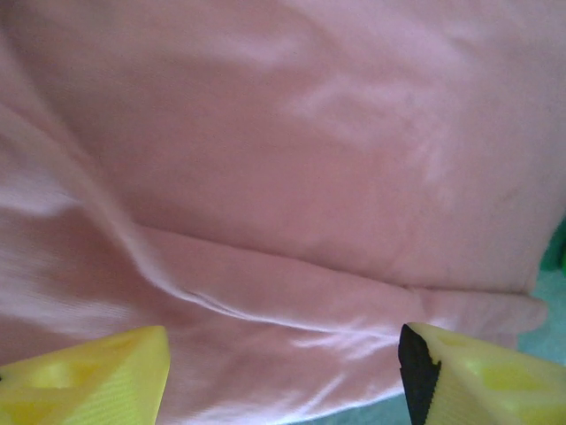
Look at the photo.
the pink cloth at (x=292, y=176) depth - 5.4 inches
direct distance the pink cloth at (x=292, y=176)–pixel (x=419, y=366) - 3.2 inches
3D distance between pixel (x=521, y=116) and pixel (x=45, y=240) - 10.1 inches
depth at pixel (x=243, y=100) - 4.6 inches
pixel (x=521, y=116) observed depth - 8.4 inches
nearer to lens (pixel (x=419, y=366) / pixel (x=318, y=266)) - pixel (x=419, y=366)
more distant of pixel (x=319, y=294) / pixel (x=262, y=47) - pixel (x=319, y=294)
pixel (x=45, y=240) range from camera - 3.9 inches
